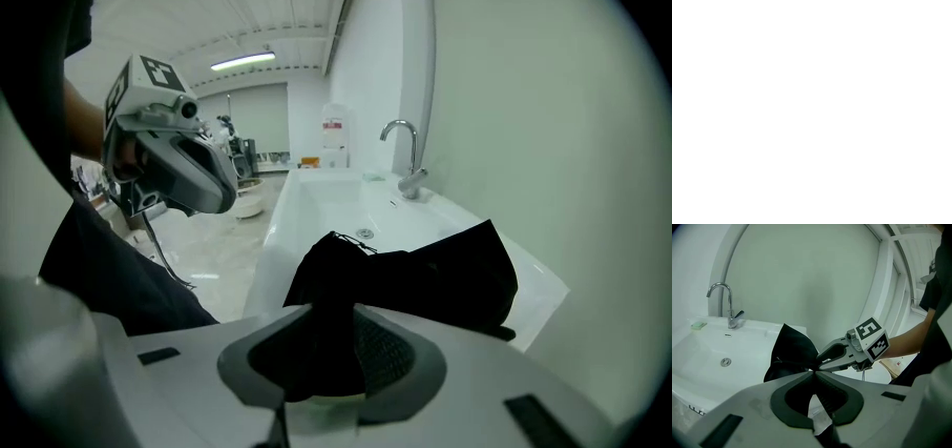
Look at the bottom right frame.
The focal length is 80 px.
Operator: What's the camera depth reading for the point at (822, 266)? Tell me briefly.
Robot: Depth: 52.5 cm.
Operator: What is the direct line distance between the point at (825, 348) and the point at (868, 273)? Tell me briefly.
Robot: Close to 121.9 cm.
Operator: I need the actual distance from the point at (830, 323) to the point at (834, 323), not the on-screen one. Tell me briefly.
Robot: Straight line: 6.7 cm.
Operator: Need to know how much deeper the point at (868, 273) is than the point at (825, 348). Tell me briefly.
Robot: 44.7 cm more distance.
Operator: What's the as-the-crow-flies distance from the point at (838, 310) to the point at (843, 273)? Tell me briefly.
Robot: ~40.3 cm
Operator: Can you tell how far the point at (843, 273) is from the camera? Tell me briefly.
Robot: It's roughly 60.9 cm from the lens.
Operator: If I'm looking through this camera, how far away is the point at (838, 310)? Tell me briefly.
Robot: Around 80.0 cm.
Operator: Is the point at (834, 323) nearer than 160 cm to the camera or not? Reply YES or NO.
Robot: YES.
